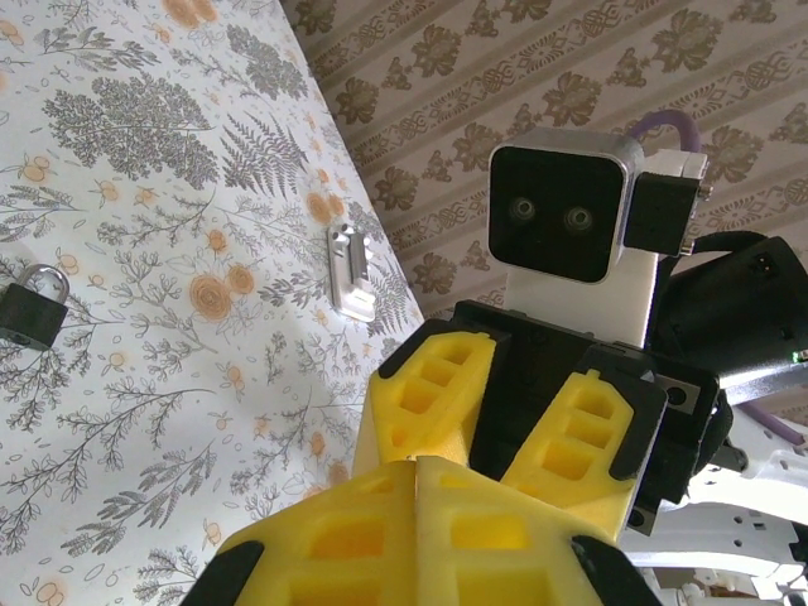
With one ping from a sonar on the camera, would it pick up the echo off the small silver bracket seen at [350, 269] before the one off the small padlock seen at [28, 309]?

no

Which would a lidar pulse from the camera bounce back from sooner: the small silver bracket seen at [350, 269] or the small padlock seen at [28, 309]?

the small padlock

In a swap of the small padlock seen at [28, 309] and the small silver bracket seen at [350, 269], is the small padlock seen at [28, 309]'s trip across the image toward the right or left?

right

To drop the small padlock seen at [28, 309] out of the shot soonest, which way should the camera pan, left or right?

right

